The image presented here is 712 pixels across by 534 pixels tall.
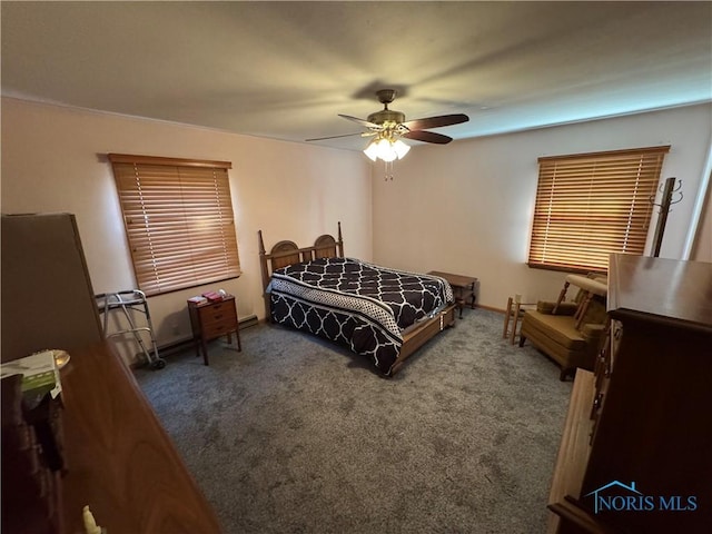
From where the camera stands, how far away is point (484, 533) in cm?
144

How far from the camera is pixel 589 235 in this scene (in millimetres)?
3262

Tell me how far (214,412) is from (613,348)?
2.52 m

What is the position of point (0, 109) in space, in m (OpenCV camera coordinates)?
(-2.51, -1.11, 2.04)

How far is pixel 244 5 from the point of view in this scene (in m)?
1.13

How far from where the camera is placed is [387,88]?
2.01 meters

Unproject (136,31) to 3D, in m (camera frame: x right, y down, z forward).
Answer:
(-0.97, -1.04, 1.28)

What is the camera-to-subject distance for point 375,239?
532cm

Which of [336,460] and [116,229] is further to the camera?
[116,229]

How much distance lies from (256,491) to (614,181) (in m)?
4.17

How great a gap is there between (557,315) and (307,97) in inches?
122

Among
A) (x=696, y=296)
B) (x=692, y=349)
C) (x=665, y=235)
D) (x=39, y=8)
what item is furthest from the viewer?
(x=665, y=235)

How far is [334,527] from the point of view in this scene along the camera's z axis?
1.47 meters

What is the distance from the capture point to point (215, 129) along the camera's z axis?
312 centimetres

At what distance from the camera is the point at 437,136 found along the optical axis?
234cm

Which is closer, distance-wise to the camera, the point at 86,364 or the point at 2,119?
the point at 86,364

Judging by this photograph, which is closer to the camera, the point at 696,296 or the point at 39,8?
the point at 696,296

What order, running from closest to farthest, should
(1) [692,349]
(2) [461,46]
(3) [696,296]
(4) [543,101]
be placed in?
(1) [692,349], (3) [696,296], (2) [461,46], (4) [543,101]

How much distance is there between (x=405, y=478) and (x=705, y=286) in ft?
5.42

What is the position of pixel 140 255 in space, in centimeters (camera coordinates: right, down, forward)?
(-209, -11, 281)

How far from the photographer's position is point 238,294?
362 centimetres

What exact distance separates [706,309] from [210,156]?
369 centimetres

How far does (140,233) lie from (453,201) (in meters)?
3.83
